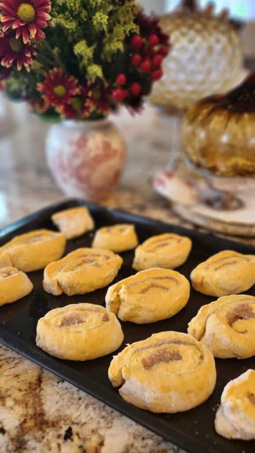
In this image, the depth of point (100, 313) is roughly 25.7 inches.
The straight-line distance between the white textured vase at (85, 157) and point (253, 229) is 11.0 inches.
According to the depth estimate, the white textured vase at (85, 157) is 36.4 inches from the camera.
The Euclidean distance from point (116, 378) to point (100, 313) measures 3.3 inches.
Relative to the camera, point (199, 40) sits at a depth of 37.4 inches.
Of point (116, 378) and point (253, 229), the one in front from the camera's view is point (116, 378).
